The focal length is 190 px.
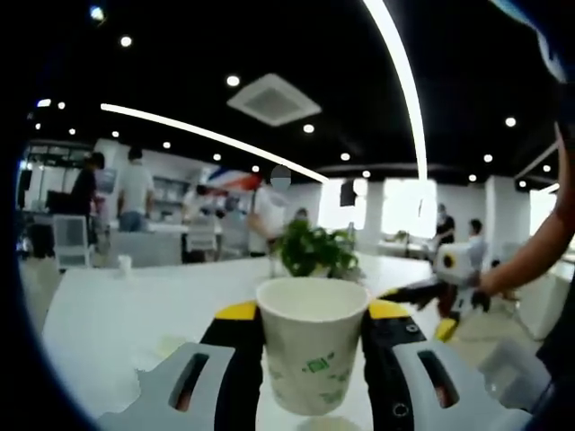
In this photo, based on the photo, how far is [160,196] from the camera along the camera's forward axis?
3.689 m

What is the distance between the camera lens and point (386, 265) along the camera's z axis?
1463 mm

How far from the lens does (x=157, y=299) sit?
1.530 feet

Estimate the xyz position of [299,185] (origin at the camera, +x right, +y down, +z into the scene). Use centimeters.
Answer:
(-28.0, -133.9, 715.7)

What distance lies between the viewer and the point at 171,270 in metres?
0.771

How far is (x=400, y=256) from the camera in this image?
2.995m

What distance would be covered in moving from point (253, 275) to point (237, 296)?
0.303m

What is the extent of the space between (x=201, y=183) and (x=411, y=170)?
614.9cm

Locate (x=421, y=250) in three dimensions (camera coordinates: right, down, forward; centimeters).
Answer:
(195.0, 51.2, 280.8)

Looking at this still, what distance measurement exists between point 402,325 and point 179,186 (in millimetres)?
5370

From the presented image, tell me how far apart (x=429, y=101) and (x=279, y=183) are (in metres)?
2.466

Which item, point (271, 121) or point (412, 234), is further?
point (412, 234)

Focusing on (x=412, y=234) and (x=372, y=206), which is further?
(x=372, y=206)

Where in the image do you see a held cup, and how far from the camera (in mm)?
(312, 341), 80 mm

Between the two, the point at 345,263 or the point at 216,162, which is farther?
the point at 216,162

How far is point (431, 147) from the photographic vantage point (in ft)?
10.654

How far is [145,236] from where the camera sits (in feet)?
2.443

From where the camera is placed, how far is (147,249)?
2.450 ft
